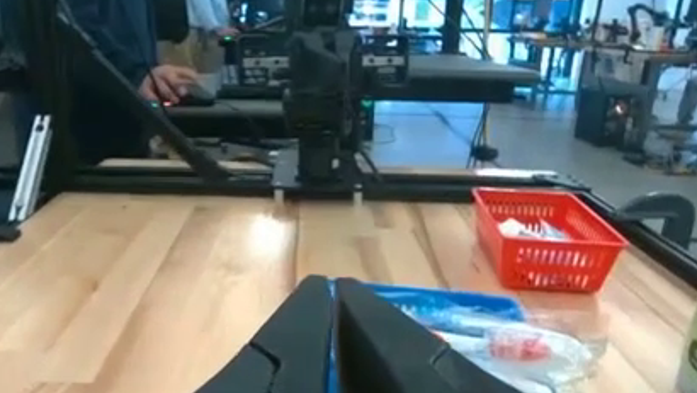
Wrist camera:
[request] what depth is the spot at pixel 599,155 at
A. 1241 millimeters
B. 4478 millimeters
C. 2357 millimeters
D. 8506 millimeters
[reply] B
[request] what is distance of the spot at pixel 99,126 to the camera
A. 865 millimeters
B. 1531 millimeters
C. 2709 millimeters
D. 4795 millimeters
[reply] A
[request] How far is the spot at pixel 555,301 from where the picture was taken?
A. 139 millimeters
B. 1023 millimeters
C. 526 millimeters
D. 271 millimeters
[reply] C
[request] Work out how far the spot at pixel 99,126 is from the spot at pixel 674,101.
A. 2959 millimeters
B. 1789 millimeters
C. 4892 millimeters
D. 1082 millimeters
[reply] C
